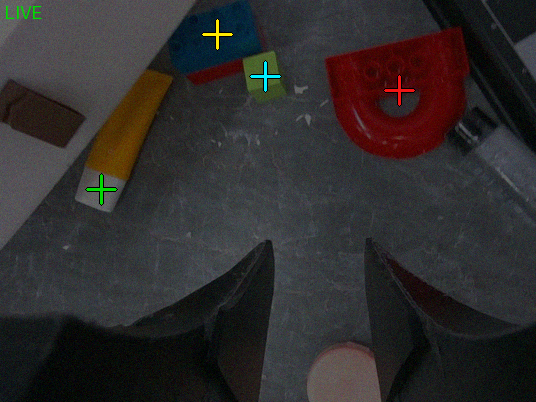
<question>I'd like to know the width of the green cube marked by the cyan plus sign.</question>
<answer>2.6 centimeters.</answer>
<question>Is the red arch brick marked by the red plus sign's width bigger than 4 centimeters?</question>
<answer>Yes.</answer>
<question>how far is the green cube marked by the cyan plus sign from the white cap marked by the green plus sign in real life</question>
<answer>15.1 centimeters.</answer>
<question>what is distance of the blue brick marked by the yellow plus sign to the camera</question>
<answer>25.8 centimeters.</answer>
